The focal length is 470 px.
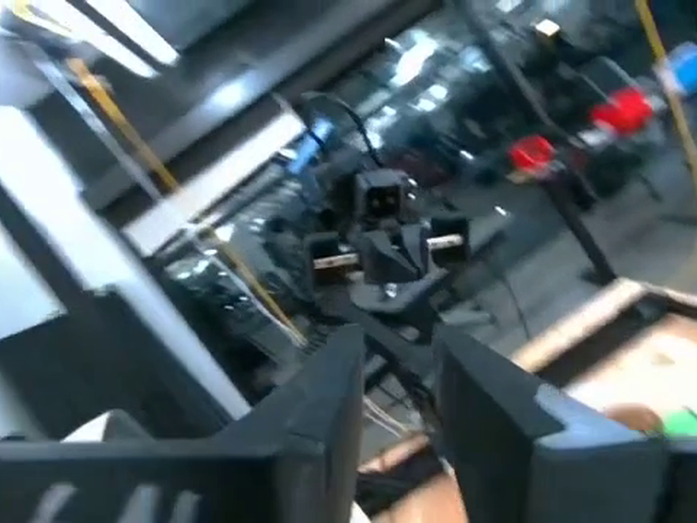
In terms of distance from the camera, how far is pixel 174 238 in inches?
142.16

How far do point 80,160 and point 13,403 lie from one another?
1.721 meters

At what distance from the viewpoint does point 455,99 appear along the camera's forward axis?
3.625m

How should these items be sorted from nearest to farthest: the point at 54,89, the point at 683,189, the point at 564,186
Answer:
the point at 564,186 → the point at 683,189 → the point at 54,89

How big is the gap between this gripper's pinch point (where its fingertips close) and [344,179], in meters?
0.455

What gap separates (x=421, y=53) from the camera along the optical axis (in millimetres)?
3549

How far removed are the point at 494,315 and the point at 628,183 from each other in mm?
1589

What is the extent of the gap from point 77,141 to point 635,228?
12.937 ft

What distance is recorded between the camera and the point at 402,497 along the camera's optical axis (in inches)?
28.58

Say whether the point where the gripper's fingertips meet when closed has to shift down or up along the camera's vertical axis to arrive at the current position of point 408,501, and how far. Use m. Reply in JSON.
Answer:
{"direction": "down", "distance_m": 0.349}

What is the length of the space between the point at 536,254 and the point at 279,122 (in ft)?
7.275

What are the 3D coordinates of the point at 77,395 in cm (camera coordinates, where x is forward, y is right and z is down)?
(290.5, -166.5, 82.8)

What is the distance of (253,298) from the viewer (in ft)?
12.017

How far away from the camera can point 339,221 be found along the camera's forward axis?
0.526 m

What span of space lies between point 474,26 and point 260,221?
217.8 cm

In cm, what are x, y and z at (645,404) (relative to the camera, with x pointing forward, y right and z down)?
(58.6, 37.9, 18.3)

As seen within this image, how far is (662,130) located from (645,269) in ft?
4.383

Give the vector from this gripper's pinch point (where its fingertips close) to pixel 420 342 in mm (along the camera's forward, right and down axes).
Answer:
(623, 100, 107)

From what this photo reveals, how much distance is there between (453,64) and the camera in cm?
357.0

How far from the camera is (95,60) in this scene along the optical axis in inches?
128.34

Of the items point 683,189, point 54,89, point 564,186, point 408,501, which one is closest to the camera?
point 408,501

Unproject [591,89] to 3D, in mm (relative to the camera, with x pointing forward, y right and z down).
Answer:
(3406, 1793, -1267)

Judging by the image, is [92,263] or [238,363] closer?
[92,263]

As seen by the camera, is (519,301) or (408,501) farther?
(519,301)

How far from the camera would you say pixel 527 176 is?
2.591m

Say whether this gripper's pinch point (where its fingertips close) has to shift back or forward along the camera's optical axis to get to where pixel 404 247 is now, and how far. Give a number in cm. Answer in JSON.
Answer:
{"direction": "forward", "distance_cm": 38.0}

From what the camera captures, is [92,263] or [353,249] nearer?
[353,249]
